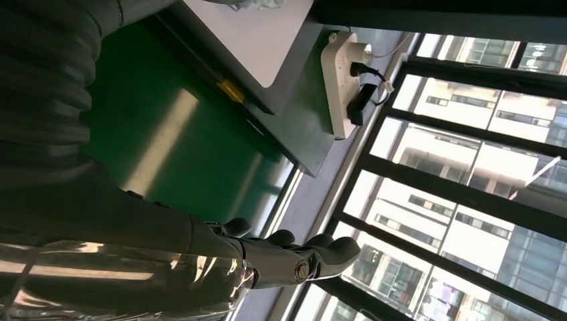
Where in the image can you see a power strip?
[344, 74]

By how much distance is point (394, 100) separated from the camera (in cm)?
350.9

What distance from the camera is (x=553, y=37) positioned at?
0.982ft

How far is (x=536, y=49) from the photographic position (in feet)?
9.988
